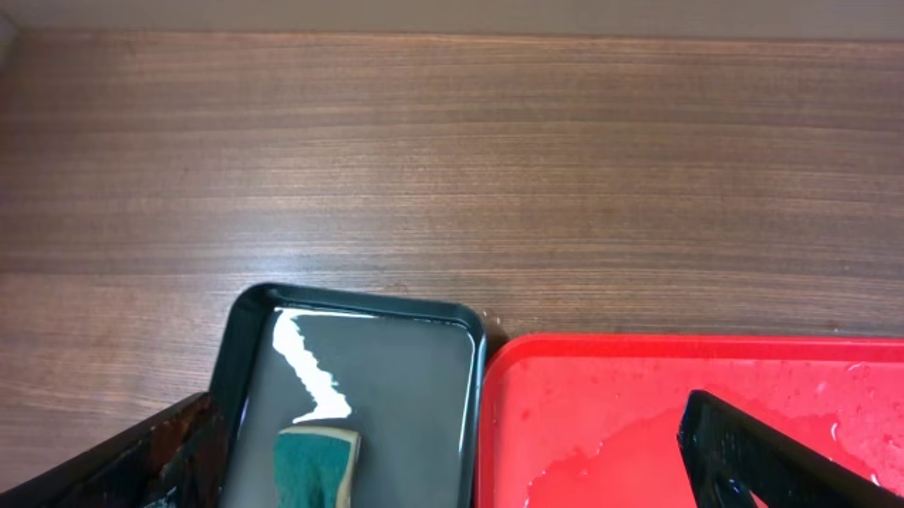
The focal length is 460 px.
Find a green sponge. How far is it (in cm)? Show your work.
Pixel: (315, 450)
Endpoints: (274, 467), (352, 467)
Apparent size = 352 - 274 = 78 px
Physical size ≈ 5.2 cm
Depth = focal length · physical size / apparent size = 460 · 5.2 / 78 = 30.7 cm
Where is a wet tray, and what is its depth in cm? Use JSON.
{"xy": [346, 360], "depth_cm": 34.9}
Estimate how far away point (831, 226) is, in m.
0.36
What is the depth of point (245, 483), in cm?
32.6
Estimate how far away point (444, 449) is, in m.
0.32
